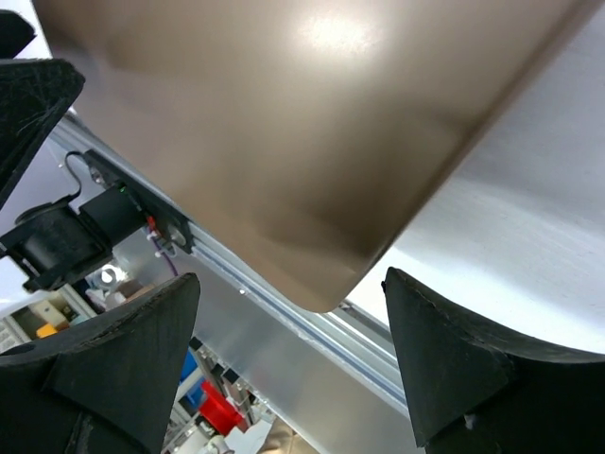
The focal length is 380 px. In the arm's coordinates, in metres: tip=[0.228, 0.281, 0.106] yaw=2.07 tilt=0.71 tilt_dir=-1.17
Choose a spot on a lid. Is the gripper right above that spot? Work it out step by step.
Lid: at (285, 113)
Where the gripper would land: (304, 266)
Error right in the image ≈ -0.013 m
Error up in the image ≈ 0.062 m
Image right, in the arm's axes = (cos(yaw), sin(yaw)) = (cos(2.07), sin(2.07)) = (-0.479, 0.878)
Image up, in the arm's axes = (-sin(yaw), cos(yaw)) = (-0.878, -0.479)
Move = error right × image right + error up × image up = -0.013 × (-0.479, 0.878) + 0.062 × (-0.878, -0.479) = (-0.048, -0.041) m
Goal = tip + move = (0.228, 0.281) + (-0.048, -0.041) = (0.180, 0.240) m
Length of the move = √((-0.048)² + (-0.041)²) = 0.063 m
Lined up (within 0.02 m)? 0.063 ≥ 0.02, so no
